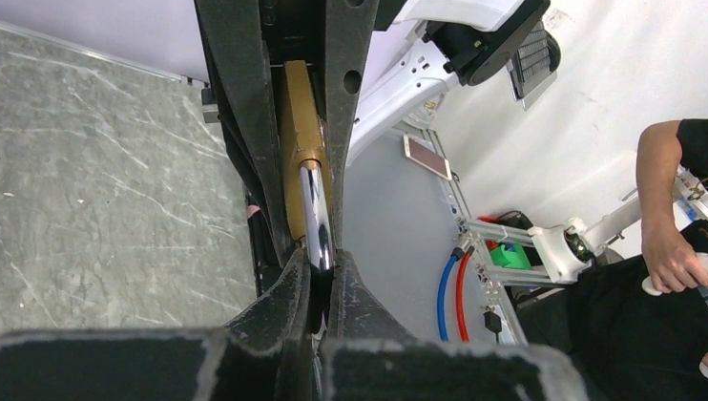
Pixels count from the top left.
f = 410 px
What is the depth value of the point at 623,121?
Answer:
171.0 cm
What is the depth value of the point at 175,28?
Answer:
66.0 cm
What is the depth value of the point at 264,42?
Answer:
16.3 cm
